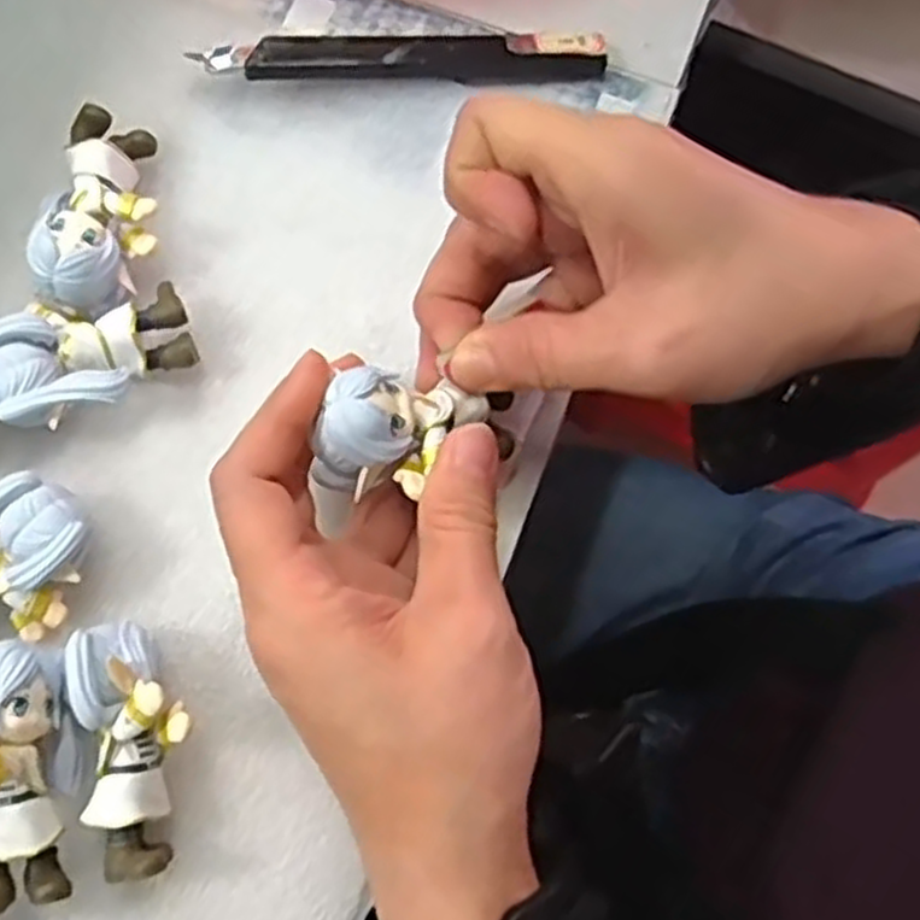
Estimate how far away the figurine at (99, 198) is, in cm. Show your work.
Opposite edges: (138, 128), (66, 316)
Physical span across the line of sight ≈ 6.3 cm
Span in the image = √((138 - 66)² + (316 - 128)²) = 201 px
Focal length ≈ 940 px
Distance = focal length · physical span / span in the image = 940 · 6.3 / 201 = 29.5 cm
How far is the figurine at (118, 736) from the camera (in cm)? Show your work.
Opposite edges: (126, 621), (120, 884)
Physical span across the line of sight ≈ 6.9 cm
Span in the image = √((126 - 120)² + (884 - 621)²) = 263 px
Distance = focal length · physical span / span in the image = 940 · 6.9 / 263 = 24.7 cm
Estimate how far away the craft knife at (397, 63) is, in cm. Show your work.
Opposite edges: (190, 57), (607, 57)
Physical span across the line of sight ≈ 14.2 cm
Span in the image = 607 - 190 = 417 px
Distance = focal length · physical span / span in the image = 940 · 14.2 / 417 = 32.0 cm
